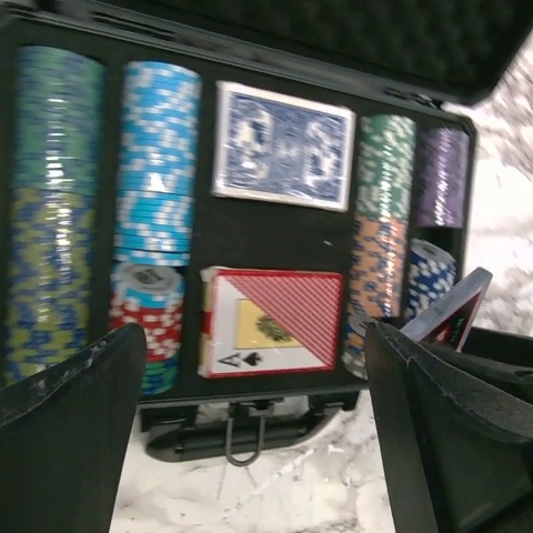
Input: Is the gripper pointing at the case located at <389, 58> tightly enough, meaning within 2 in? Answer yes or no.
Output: no
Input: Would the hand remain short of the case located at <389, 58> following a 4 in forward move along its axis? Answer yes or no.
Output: yes
